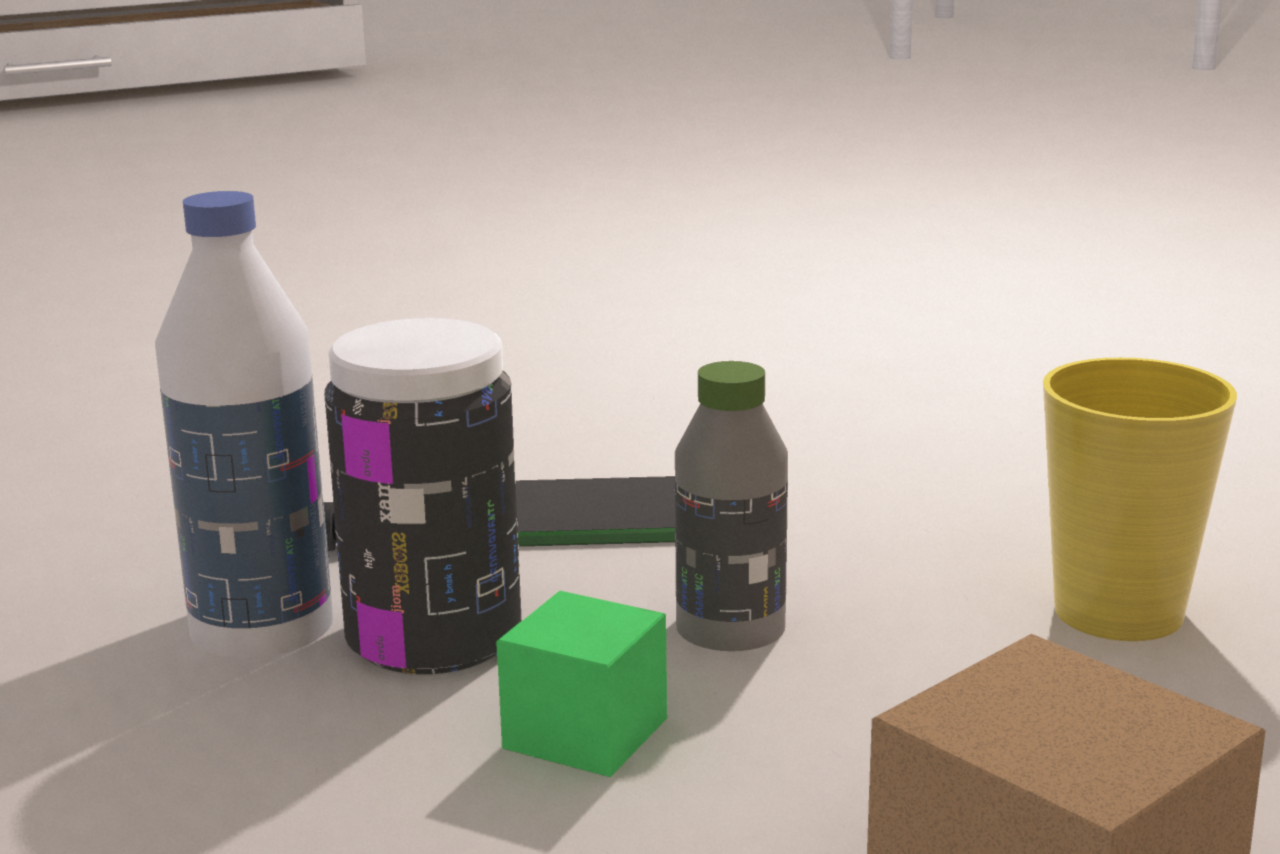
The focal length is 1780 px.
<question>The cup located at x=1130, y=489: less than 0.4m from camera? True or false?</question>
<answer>False</answer>
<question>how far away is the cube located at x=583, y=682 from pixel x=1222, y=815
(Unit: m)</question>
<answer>0.246</answer>
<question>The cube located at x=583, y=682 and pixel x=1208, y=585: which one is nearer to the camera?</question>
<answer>cube located at x=583, y=682</answer>
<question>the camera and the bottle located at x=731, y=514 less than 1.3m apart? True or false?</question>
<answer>True</answer>
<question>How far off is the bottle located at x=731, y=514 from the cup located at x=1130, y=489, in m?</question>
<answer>0.174</answer>
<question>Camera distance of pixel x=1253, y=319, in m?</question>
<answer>1.255</answer>
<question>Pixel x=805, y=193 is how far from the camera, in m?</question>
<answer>1.628</answer>
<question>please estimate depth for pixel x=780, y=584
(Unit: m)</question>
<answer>0.809</answer>
